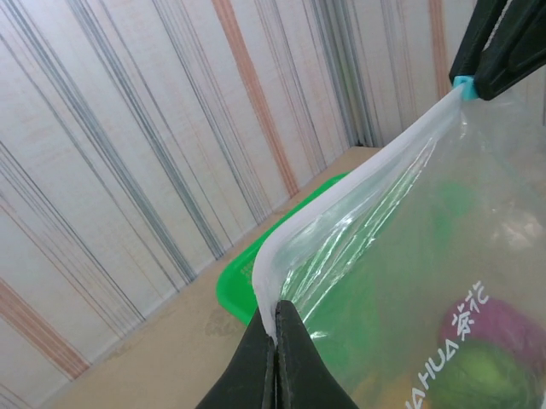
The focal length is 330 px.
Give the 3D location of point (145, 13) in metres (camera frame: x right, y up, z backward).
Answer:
(-0.227, 0.346, -0.601)

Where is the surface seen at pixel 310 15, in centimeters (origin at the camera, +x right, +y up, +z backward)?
(10.5, 47.6, -84.1)

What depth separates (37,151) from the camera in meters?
0.534

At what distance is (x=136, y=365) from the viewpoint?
0.575 m

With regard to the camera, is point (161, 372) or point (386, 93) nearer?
point (161, 372)

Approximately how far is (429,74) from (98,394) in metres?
0.939

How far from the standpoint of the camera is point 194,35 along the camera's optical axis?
2.180 ft

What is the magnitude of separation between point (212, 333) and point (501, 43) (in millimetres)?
560

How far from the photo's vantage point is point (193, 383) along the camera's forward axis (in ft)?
1.649

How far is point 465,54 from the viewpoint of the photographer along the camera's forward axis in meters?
0.148

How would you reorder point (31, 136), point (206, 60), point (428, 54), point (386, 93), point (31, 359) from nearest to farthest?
point (31, 136) → point (31, 359) → point (206, 60) → point (428, 54) → point (386, 93)

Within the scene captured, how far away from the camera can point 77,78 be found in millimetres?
552

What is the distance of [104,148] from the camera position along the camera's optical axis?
1.950 ft

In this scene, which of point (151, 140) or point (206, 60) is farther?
point (206, 60)

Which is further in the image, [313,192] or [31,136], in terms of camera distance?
[313,192]

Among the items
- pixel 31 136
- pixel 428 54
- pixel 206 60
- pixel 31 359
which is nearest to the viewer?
pixel 31 136

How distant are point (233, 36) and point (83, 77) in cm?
32.3

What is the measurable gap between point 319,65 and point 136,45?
48.2 centimetres

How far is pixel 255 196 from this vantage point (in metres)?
0.822

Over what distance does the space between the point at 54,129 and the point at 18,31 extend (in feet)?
0.484

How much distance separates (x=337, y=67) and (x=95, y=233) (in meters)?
0.739

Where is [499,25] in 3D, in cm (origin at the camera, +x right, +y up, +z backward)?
(9.6, 7.4, -13.7)

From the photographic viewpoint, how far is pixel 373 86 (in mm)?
901
